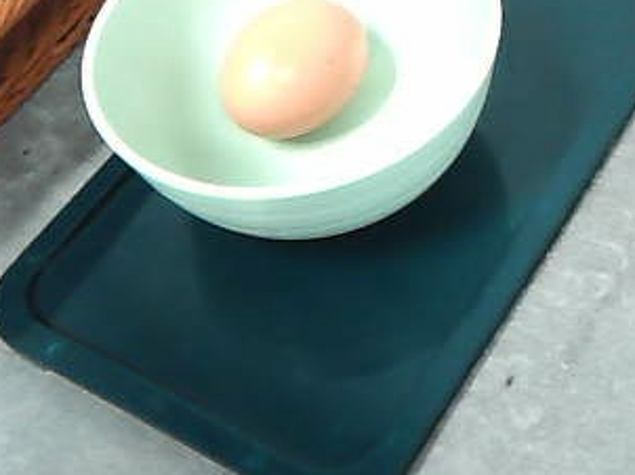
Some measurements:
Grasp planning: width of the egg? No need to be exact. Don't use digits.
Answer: five centimetres
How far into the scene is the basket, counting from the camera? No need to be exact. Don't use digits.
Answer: thirty-five centimetres
